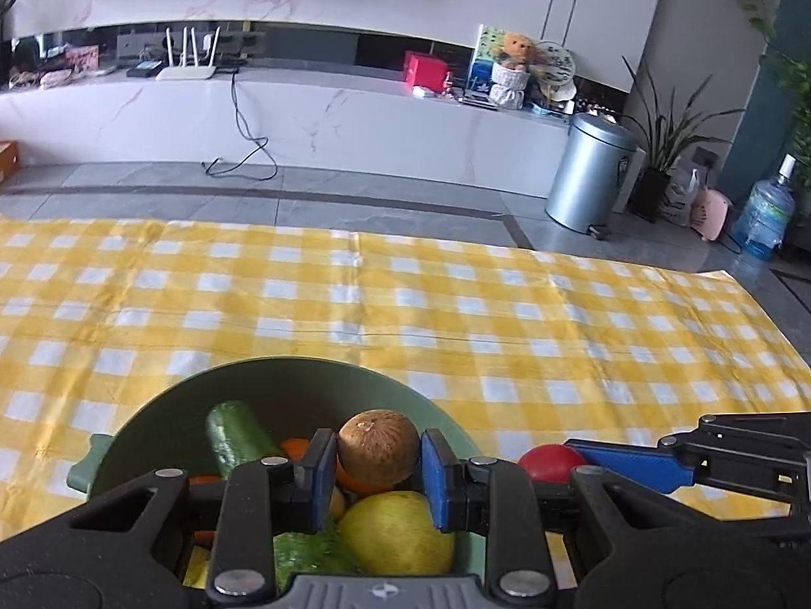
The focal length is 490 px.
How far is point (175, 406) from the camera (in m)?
0.238
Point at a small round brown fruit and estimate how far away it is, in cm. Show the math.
Pixel: (379, 444)
Edges: (375, 485), (381, 409)
Apparent size = sqrt((381 - 375)^2 + (485 - 409)^2) = 76 px
Physical size ≈ 2.4 cm
Depth = focal length * physical size / apparent size = 490 * 2.4 / 76 = 15.5 cm
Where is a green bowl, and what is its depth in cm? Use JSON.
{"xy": [296, 397], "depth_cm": 27.6}
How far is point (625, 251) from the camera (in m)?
1.600
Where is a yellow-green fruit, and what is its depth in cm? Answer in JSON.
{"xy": [390, 535], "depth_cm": 21.6}
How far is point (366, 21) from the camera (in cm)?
152.1
